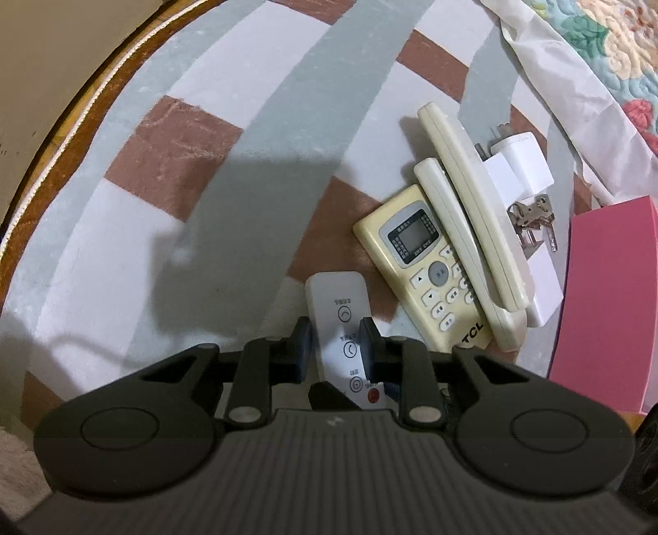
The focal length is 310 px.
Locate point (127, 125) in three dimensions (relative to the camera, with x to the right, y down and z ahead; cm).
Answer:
(-13.1, -8.3, 15.3)

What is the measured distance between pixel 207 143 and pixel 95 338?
0.438 feet

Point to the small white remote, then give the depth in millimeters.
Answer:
(343, 329), 153 millimeters

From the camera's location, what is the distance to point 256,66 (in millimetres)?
186

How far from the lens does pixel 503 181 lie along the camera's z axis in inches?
8.21

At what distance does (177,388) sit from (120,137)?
0.549ft

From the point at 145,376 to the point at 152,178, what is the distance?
127 millimetres

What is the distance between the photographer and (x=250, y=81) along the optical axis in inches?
7.21

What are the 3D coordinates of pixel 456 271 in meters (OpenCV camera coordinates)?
(0.080, 0.011, 0.187)

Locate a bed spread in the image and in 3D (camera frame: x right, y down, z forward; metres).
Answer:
(287,136), at (-0.028, -0.075, 0.185)

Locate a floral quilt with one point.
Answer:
(616, 53)

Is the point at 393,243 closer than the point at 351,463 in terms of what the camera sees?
No

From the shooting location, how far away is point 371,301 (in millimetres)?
183

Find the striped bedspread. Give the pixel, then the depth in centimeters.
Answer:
(185, 123), 16.6 centimeters

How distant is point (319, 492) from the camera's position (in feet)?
0.130

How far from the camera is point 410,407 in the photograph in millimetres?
62

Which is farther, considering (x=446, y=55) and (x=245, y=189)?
(x=446, y=55)

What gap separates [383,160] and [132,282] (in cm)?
17.6

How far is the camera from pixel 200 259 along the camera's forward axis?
0.517 feet

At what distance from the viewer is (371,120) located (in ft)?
0.675

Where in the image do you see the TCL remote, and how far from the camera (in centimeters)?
[427, 267], 18.2 centimeters

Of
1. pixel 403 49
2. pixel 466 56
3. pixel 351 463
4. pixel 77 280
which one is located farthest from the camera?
pixel 466 56
